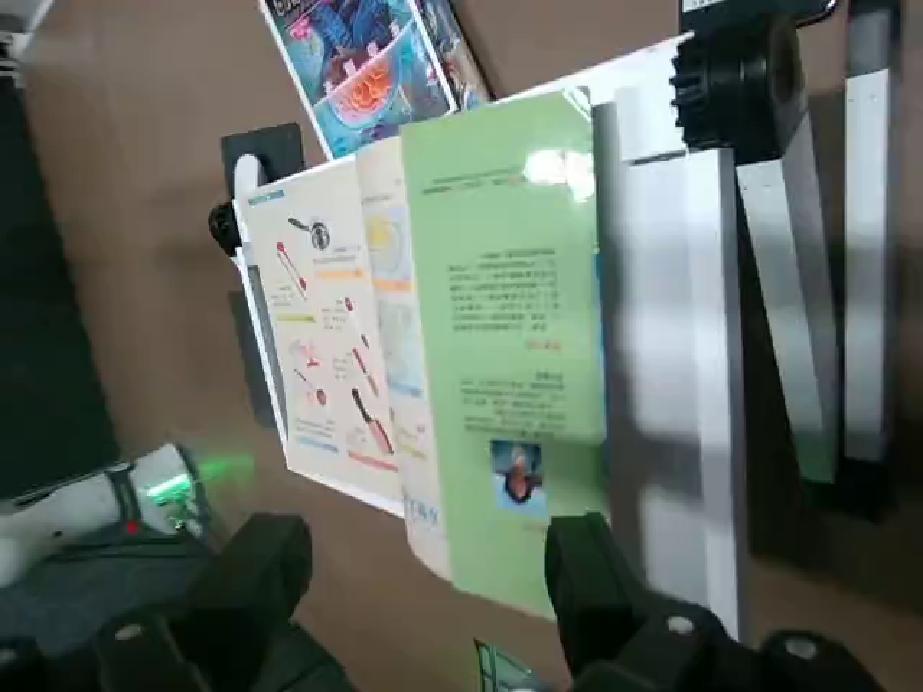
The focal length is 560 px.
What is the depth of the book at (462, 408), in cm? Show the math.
Real size ≈ 23.8 cm
Edges: (406, 127), (501, 602)
Size in pixels = √((501 - 406)² + (602 - 127)²) = 484 px
Distance from the camera = focal length · real size / size in pixels = 560 · 23.8 / 484 = 27.5 cm
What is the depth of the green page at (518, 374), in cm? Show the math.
Real size ≈ 23.6 cm
Edges: (494, 106), (540, 613)
Size in pixels = √((540 - 494)² + (613 - 106)²) = 509 px
Distance from the camera = focal length · real size / size in pixels = 560 · 23.6 / 509 = 26.0 cm
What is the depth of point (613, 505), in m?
0.28
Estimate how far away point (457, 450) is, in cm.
27.8
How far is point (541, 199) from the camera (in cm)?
22.8
